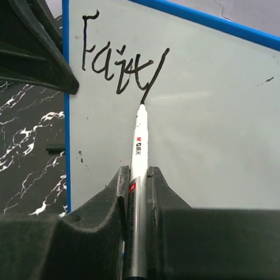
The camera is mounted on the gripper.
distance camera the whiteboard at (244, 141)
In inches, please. About 6.8 inches
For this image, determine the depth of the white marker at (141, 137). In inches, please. About 6.5 inches
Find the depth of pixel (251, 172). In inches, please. About 7.2 inches
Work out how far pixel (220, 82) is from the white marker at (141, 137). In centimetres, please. About 6.2 centimetres
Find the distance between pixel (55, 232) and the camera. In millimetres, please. About 35 millimetres
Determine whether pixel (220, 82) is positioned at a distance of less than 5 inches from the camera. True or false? False
